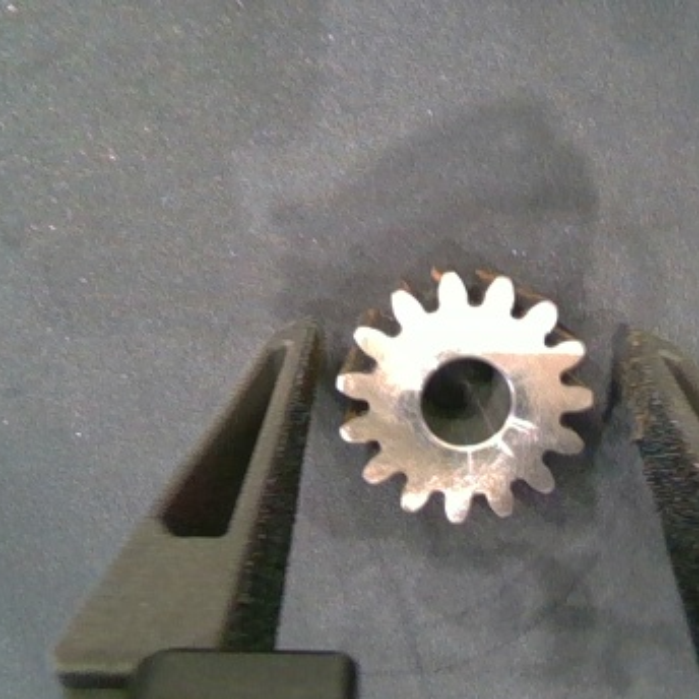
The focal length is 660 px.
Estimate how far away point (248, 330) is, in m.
0.127
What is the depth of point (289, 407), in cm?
9.7
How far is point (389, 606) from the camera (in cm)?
14.1
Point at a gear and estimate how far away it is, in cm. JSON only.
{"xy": [466, 395], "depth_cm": 12.4}
